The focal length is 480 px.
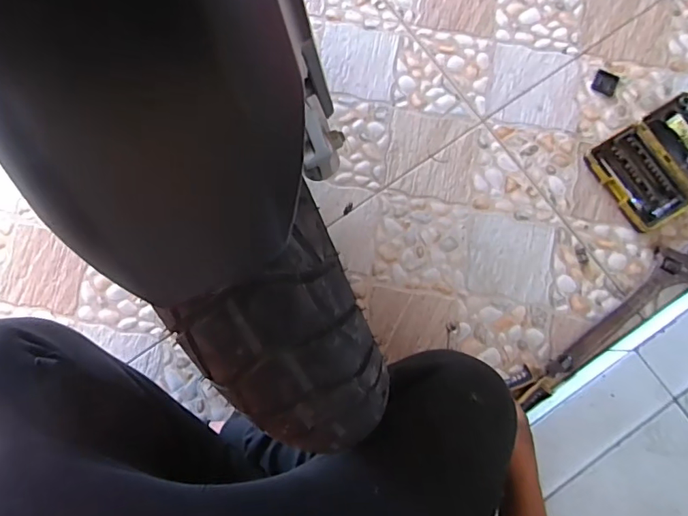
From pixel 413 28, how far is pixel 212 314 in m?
0.742

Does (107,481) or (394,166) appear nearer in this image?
(107,481)

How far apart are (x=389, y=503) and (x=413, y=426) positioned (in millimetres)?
74

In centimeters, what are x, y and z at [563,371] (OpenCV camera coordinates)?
(31.6, 16.6, 71.1)

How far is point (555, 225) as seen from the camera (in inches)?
30.28

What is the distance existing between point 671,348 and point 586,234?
0.199 m

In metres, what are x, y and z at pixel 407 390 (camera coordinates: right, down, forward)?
(0.063, 0.135, 0.490)

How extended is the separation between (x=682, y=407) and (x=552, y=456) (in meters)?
0.179

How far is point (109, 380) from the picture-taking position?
505 mm

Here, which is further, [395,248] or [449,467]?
[395,248]

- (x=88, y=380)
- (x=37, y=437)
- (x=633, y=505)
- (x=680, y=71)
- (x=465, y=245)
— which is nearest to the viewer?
(x=37, y=437)

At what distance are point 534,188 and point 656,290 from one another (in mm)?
236

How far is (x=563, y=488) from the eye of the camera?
2.076ft

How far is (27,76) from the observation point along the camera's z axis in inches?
8.24

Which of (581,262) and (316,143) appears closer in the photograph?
(316,143)

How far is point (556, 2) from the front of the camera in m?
0.842

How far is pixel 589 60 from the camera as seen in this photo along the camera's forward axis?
82.9cm

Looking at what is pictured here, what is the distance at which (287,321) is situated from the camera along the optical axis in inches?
9.80

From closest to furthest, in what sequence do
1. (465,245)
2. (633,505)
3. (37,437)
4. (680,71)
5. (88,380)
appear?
(37,437), (88,380), (633,505), (465,245), (680,71)

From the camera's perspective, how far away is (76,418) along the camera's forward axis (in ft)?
1.502

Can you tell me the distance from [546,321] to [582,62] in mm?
441

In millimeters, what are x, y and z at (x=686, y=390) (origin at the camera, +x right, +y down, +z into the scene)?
(449, 175, 654)

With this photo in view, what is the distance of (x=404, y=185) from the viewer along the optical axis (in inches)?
30.34
